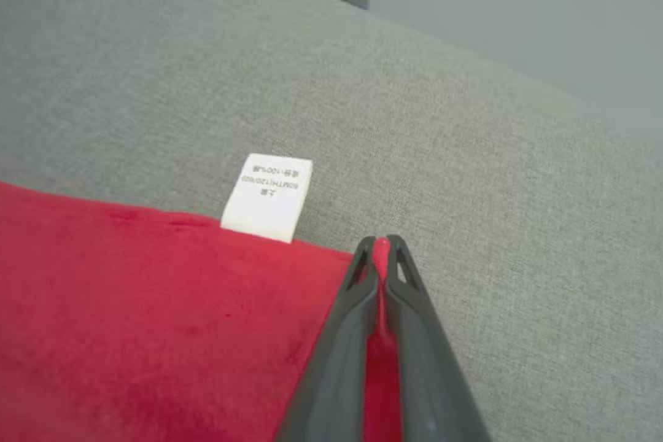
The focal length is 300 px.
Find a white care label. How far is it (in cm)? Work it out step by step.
Pixel: (264, 203)
Edge pixels: (257, 235), (276, 156)
Size in the image = √((276 − 257)² + (235 − 156)²) = 81 px
Actual size ≈ 3.0 cm
Distance = focal length × actual size / size in the image = 300 × 3.0 / 81 = 11.1 cm
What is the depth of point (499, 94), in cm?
23.0
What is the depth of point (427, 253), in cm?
16.6
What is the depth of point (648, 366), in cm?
16.6
